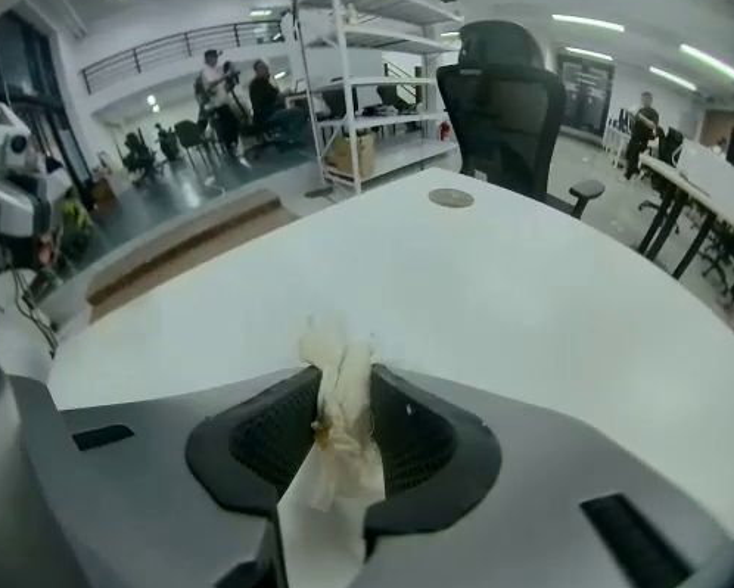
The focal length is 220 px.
Operator: How far away from the viewer does the tissue at (341, 394) sit?
Robot: Estimated at 0.106 meters.
Operator: How far away from the viewer does the white shelf rack at (372, 62) sit?
Robot: Estimated at 2.804 meters.
Operator: How far away from the viewer does the black office chair at (507, 106) sit?
Robot: Estimated at 0.447 meters.
Operator: How far away from the viewer does pixel (367, 162) sit?
Robot: Estimated at 1.787 meters.
Operator: How far away from the viewer does pixel (372, 137) sit?
Robot: Estimated at 1.659 meters.
Operator: How far away from the viewer does pixel (254, 198) sit?
Robot: Estimated at 1.714 meters.
Operator: How much farther off is pixel (351, 260) than pixel (156, 394)?
Robot: 0.082 meters farther.
Operator: What's the distance to pixel (345, 230) from the camera position?
Robot: 0.225 meters.
